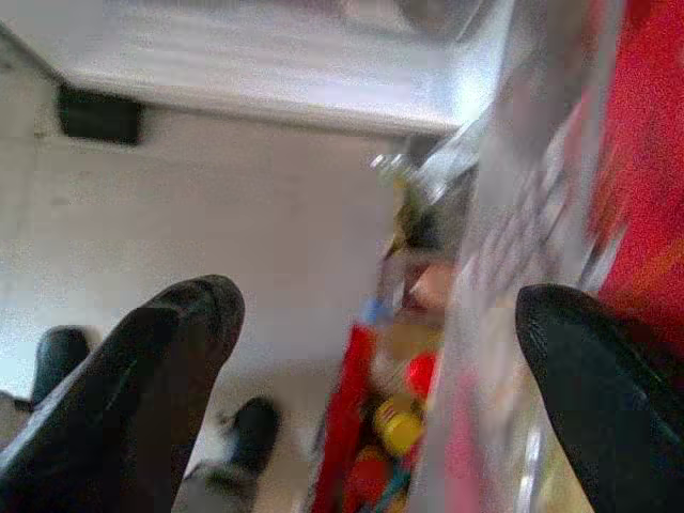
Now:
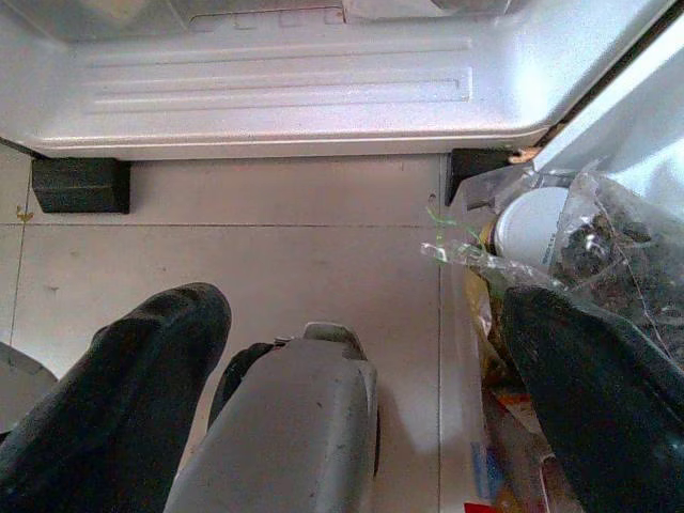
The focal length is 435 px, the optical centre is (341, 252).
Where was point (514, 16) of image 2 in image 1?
[463, 45]
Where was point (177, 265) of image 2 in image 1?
[179, 194]
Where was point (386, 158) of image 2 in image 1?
[357, 133]
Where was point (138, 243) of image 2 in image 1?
[145, 171]
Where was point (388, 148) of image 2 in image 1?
[362, 124]
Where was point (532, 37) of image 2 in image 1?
[472, 63]
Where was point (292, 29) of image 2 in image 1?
[304, 22]
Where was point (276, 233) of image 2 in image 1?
[265, 178]
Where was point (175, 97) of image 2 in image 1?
[203, 57]
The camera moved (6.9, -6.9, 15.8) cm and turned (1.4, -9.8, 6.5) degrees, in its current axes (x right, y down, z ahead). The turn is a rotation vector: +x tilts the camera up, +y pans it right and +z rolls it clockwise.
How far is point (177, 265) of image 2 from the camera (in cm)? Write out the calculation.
In image 1: (179, 194)
Lens distortion: small
With the camera's turn undone = (179, 194) rotated by (-1.4, 9.8, -6.5) degrees = (255, 221)
Shift in x = 255 - 177 = 78 px
Pixels from centre = 255 - 341 = -86 px
Depth = (focal length × move right - pixels from centre × move ahead) / shift = (435 × 6.9 - (-86) × 15.8) / 78 = (3001.5 - (-1358.8)) / 78 = 4360.3 / 78 = 55.9 cm
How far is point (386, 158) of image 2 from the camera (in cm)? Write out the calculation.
In image 1: (357, 133)
Lens distortion: small
With the camera's turn undone = (357, 133) rotated by (-1.4, 9.8, -6.5) degrees = (419, 137)
Shift in x = 419 - 386 = 33 px
Pixels from centre = 419 - 341 = 78 px
Depth = (focal length × move right - pixels from centre × move ahead) / shift = (435 × 6.9 - 78 × 15.8) / 33 = (3001.5 - 1232.4) / 33 = 1769.1 / 33 = 53.6 cm
